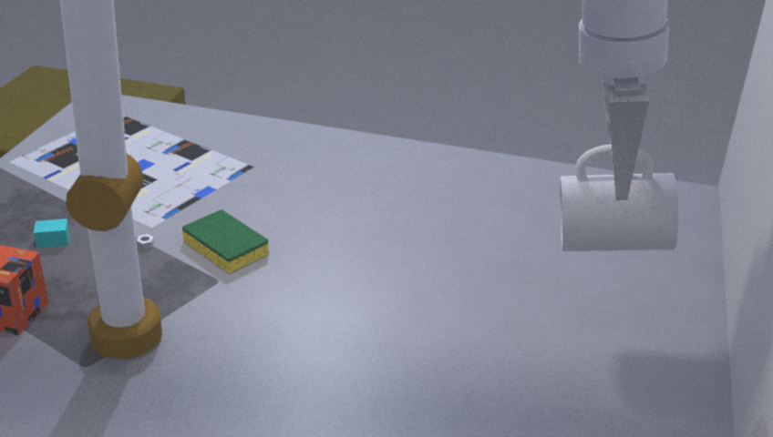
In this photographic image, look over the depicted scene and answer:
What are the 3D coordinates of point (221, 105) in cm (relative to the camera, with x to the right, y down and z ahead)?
(-64.2, -44.0, 372.8)

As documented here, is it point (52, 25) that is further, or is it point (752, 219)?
point (52, 25)

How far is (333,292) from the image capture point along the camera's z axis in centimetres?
118.6

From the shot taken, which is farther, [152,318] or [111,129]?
[152,318]

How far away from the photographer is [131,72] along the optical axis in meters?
3.96

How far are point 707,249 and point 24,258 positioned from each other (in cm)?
87.0

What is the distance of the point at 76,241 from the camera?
4.130 feet

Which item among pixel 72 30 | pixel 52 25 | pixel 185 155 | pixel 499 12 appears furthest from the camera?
pixel 499 12

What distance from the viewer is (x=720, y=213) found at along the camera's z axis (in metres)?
1.38

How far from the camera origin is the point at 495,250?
1.28 metres

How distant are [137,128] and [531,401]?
32.22 inches

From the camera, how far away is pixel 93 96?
91.0cm

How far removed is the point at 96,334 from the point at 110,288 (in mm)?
62

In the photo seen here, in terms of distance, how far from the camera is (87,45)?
882mm

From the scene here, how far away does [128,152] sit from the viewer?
57.68 inches

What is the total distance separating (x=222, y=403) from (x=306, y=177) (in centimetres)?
48.2

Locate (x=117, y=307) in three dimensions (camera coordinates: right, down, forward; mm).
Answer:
(-293, 97, 1046)
